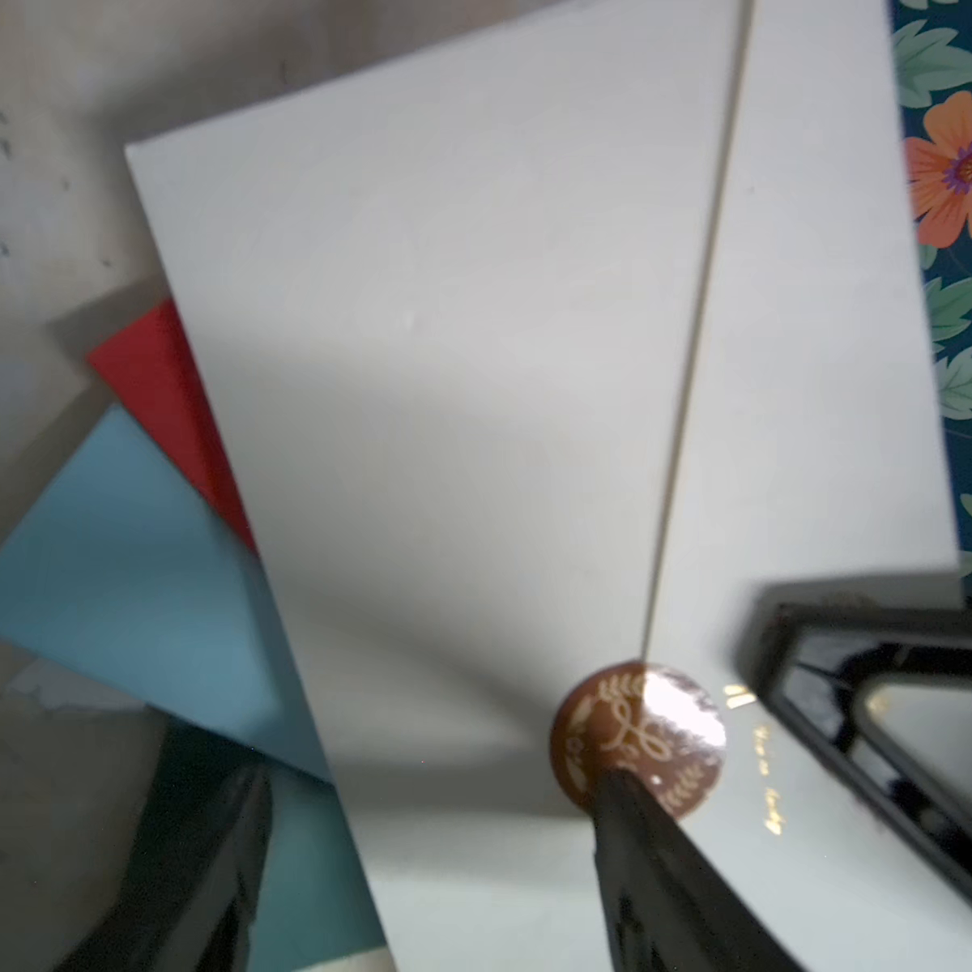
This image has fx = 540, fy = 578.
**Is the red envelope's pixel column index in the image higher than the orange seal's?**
No

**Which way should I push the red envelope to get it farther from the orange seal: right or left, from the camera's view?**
Left

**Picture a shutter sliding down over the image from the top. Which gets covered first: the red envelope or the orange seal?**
The red envelope

